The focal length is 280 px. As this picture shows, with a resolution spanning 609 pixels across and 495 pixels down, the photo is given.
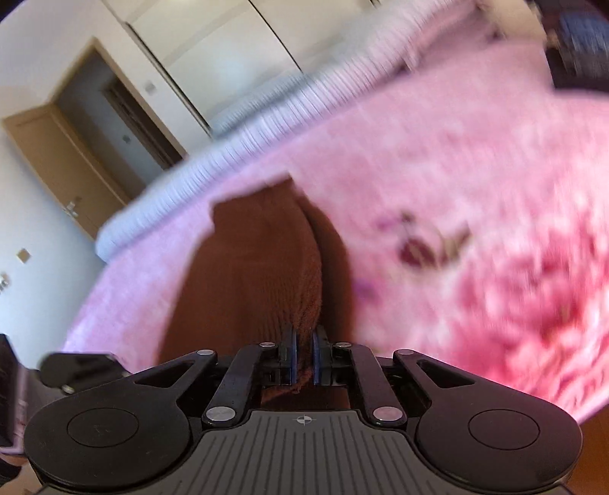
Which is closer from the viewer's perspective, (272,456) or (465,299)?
(272,456)

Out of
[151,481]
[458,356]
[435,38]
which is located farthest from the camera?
[435,38]

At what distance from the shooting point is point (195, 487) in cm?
3.4

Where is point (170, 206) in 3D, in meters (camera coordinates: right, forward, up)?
(-0.424, 0.822, 0.184)

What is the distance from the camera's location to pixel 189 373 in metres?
0.072

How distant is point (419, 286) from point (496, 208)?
10.8 centimetres

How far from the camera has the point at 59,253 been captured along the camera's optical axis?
1299mm

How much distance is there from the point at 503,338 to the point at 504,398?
11.8cm

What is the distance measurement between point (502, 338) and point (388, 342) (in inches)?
3.22

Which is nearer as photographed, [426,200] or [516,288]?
[516,288]

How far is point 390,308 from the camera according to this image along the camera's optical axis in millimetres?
210

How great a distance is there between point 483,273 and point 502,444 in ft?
0.567

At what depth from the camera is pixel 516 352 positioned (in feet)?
0.437

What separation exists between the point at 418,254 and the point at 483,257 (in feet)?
0.190

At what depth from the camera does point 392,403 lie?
0.198 ft

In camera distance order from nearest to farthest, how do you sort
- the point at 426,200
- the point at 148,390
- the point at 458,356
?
the point at 148,390 → the point at 458,356 → the point at 426,200

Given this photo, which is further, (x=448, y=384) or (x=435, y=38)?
(x=435, y=38)

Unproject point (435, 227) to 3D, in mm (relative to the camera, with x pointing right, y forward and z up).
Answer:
(120, 238, 34)

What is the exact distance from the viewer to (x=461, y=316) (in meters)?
0.171

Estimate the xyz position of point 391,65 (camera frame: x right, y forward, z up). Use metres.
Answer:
(0.226, 0.580, 0.514)

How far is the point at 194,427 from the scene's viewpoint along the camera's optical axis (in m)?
0.052

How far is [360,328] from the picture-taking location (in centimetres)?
21.3

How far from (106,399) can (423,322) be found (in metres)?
0.189
